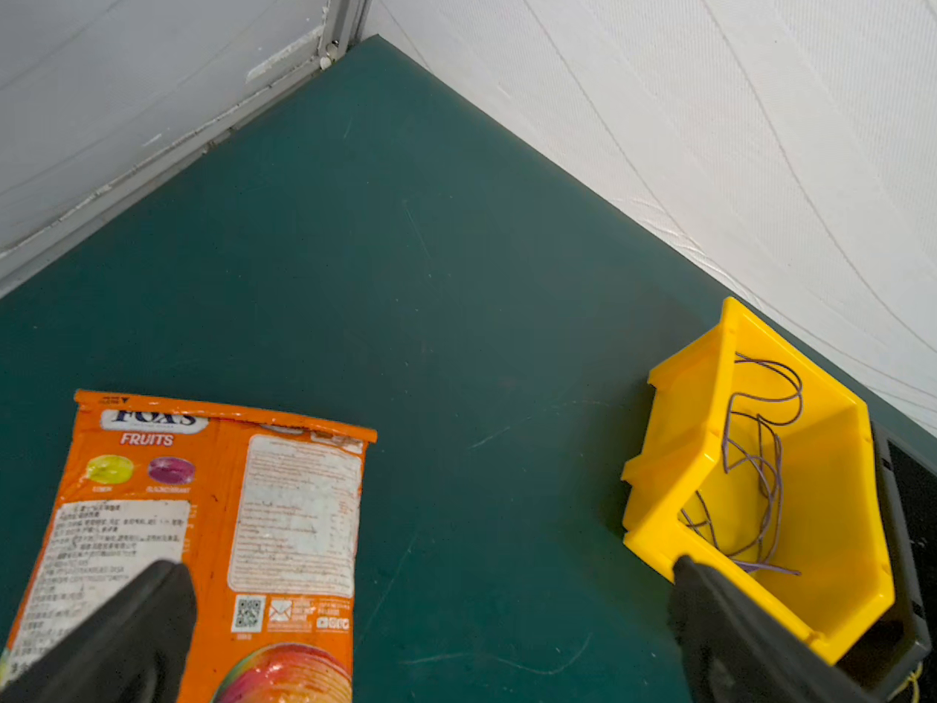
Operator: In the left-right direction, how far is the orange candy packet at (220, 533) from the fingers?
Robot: Looks like 0.086 m left.
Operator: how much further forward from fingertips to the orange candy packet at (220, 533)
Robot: 0.082 m or so.
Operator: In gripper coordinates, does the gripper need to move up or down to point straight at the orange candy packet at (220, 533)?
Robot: It's down in the gripper's frame.
